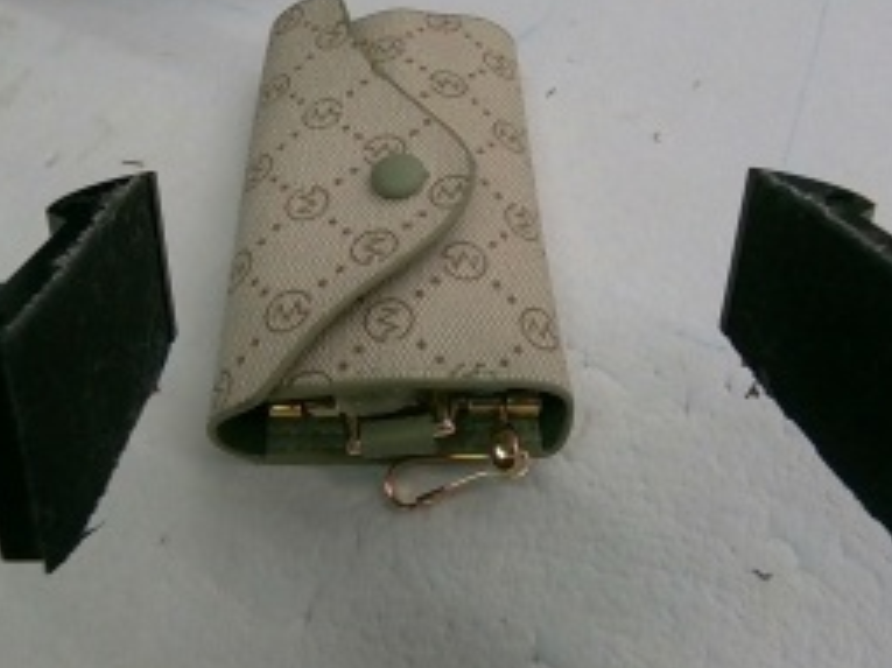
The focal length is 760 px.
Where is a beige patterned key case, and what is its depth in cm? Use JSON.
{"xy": [390, 354], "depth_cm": 12.5}
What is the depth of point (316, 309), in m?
0.125
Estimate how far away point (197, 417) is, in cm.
14.5
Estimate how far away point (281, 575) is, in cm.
12.8
